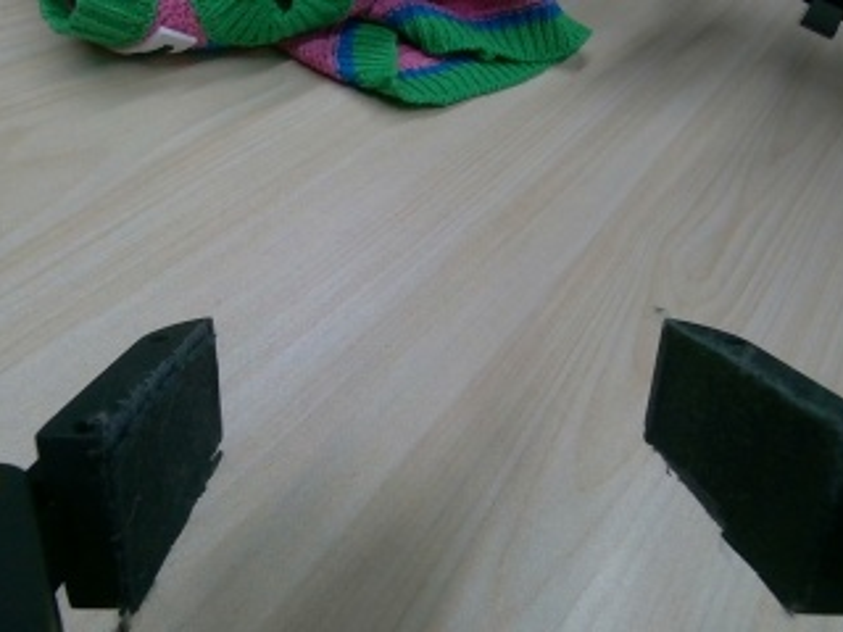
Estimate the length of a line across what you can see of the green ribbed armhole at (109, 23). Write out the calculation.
Actual span ≈ 3.2 cm
Edge pixels: (48, 23), (151, 23)
Span in the image = 151 − 48 = 103 px
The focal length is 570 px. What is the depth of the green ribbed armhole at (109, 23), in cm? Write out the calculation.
Depth = focal length × actual span / span in the image = 570 × 3.2 / 103 = 17.7 cm
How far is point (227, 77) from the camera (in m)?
0.208
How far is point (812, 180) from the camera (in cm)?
24.7
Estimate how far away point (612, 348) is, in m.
0.171
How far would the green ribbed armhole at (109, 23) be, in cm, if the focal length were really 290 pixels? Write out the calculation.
Depth = focal length × actual span / span in the image = 290 × 3.2 / 103 = 9.0 cm
